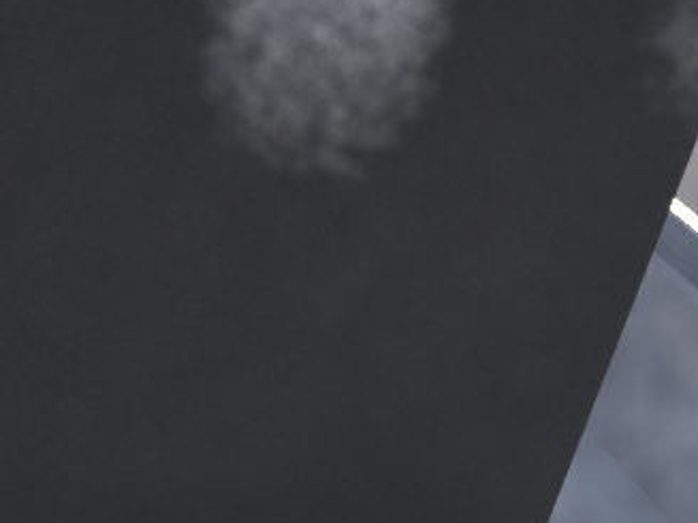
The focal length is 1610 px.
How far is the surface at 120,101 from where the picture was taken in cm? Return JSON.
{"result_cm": 23.8}
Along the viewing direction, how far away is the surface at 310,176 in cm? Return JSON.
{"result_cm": 25.7}
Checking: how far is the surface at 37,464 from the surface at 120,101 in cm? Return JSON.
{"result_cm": 6.4}
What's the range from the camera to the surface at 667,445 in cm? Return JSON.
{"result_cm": 57.6}
